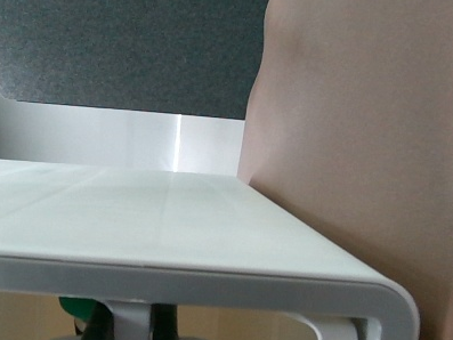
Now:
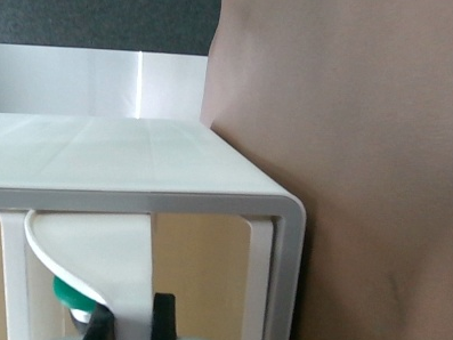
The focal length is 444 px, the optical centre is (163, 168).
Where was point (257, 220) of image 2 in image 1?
[329, 324]
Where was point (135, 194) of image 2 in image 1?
[117, 269]
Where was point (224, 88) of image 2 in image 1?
[266, 136]
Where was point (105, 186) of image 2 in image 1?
[71, 252]
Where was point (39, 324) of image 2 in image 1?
out of view
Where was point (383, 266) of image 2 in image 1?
out of view
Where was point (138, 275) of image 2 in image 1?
out of view
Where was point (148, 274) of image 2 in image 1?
out of view
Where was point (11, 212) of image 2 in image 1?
out of view
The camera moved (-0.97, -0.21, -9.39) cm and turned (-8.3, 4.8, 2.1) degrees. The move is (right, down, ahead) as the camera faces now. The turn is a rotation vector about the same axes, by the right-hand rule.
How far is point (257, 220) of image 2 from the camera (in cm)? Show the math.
Same point in image 1: (329, 324)
Lens distortion: small
Without the rotation = (329, 324) rotated by (8.3, -4.8, -2.1) degrees = (287, 247)
Parallax in x = 287 − 257 = 30 px
Pixels from centre = 287 − 163 = 124 px
Depth = (focal length × move right − pixels from centre × move ahead) ÷ parallax = (444 × (-0.97) − 124 × (-9.39)) ÷ 30 = (-430.68 − (-1164.36)) ÷ 30 = 733.68 ÷ 30 = 24.5 cm
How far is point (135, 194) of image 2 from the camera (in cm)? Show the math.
Same point in image 1: (117, 269)
Lens distortion: small
Without the rotation = (117, 269) rotated by (8.3, -4.8, -2.1) degrees = (83, 206)
Parallax in x = 83 − 135 = -52 px
Pixels from centre = 83 − 163 = -80 px
Depth = (focal length × move right − pixels from centre × move ahead) ÷ parallax = (444 × (-0.97) − (-80) × (-9.39)) ÷ (-52) = (-430.68 − 751.2) ÷ (-52) = -1181.88 ÷ (-52) = 22.7 cm
